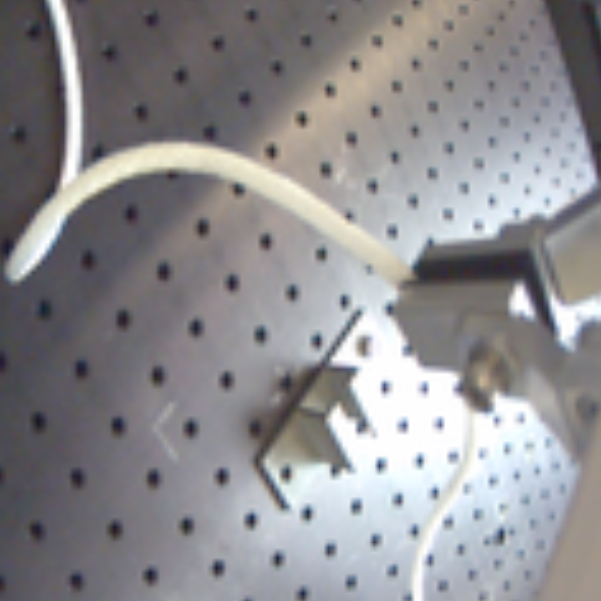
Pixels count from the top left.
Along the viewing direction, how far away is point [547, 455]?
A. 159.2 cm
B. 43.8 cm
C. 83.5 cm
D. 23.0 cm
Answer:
B. 43.8 cm
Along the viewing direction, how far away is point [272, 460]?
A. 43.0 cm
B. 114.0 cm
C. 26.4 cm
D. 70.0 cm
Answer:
C. 26.4 cm
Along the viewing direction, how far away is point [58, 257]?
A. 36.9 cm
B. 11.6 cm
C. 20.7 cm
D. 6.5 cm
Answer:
C. 20.7 cm
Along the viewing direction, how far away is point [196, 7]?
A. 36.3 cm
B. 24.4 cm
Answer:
B. 24.4 cm
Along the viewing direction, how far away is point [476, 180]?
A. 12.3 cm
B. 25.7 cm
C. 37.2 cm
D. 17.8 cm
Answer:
C. 37.2 cm
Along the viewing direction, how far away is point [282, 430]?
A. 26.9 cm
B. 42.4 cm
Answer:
A. 26.9 cm
